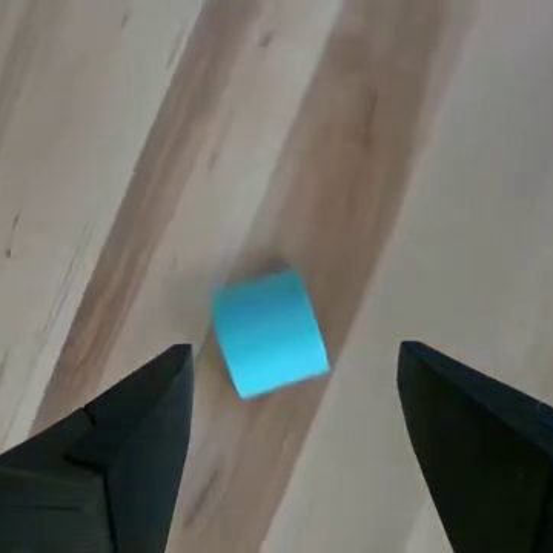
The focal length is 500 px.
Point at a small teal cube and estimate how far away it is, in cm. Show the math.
Location: (269, 334)
Edges: (249, 279), (286, 386)
Apparent size = sqrt((286 - 249)^2 + (386 - 279)^2) = 113 px
Real size ≈ 3.6 cm
Distance = focal length * real size / apparent size = 500 * 3.6 / 113 = 15.9 cm
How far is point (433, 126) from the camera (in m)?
0.167
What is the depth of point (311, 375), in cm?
16.7
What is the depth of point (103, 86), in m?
0.172
